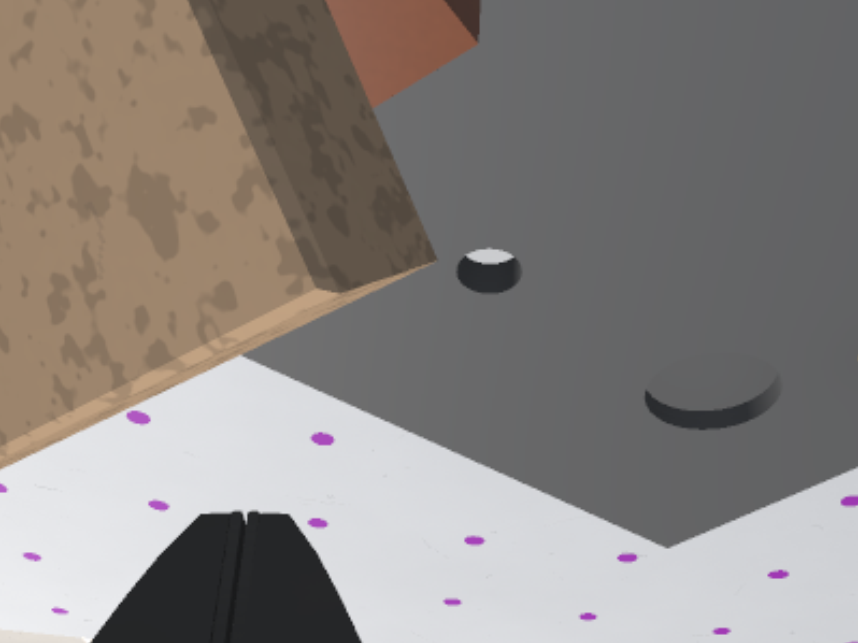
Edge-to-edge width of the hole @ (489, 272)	1.3 centimeters
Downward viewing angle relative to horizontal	40°
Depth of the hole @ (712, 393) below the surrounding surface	0.5 centimeters
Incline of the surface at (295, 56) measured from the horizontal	90°
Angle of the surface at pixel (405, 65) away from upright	90°
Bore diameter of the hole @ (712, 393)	3.0 centimeters
